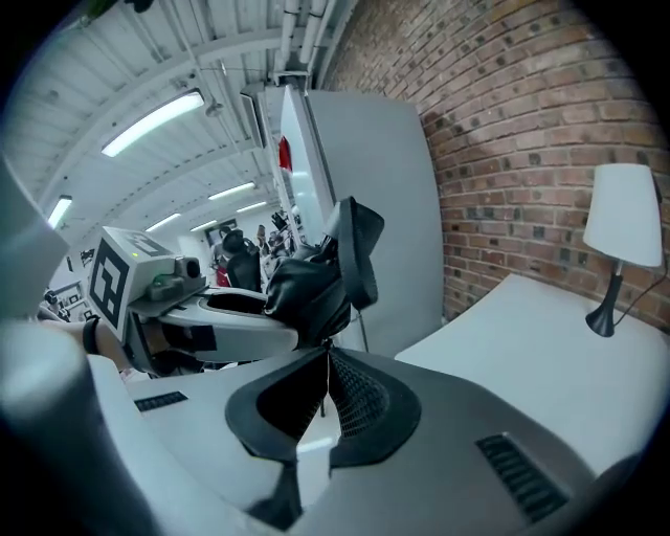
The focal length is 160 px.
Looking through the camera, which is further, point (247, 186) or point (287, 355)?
point (247, 186)

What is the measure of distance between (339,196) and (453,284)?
71.3cm

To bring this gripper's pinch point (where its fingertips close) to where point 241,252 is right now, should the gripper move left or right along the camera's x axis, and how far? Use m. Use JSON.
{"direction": "left", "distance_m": 0.564}

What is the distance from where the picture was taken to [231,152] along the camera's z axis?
6.441 feet

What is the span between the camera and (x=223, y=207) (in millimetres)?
3052

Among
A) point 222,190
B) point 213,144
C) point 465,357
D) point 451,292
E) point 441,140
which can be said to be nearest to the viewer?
point 465,357

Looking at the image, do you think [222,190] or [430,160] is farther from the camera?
[222,190]

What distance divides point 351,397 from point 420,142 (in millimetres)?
805

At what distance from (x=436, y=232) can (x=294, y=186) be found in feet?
2.252

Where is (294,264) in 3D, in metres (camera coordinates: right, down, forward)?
(-0.027, -0.004, 0.110)

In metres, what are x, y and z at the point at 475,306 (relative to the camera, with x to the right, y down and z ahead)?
(0.404, 0.103, 0.349)

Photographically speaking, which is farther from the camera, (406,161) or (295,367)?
(406,161)

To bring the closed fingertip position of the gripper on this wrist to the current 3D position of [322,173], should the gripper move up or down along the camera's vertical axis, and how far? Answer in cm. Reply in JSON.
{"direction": "up", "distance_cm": 34.3}

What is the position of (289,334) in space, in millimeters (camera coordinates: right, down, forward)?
(-30, 45, 103)

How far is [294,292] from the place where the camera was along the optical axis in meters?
0.108

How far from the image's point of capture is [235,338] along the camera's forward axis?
8.6 centimetres

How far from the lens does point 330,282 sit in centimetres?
11.2

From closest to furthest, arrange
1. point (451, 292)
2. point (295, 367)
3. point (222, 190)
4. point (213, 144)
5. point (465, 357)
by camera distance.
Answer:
point (295, 367), point (465, 357), point (451, 292), point (213, 144), point (222, 190)

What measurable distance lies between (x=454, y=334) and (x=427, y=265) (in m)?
0.390

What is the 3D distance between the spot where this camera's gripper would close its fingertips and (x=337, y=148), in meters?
0.538

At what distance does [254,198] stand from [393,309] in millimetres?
3709

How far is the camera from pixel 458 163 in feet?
1.542

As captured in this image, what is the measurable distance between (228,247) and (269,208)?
2850mm

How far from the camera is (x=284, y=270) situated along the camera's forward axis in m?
0.109

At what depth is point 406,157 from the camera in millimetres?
493

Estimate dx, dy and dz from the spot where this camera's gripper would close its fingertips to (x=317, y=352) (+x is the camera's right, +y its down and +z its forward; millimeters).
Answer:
(-3, 2, -9)

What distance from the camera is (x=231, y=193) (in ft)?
9.869
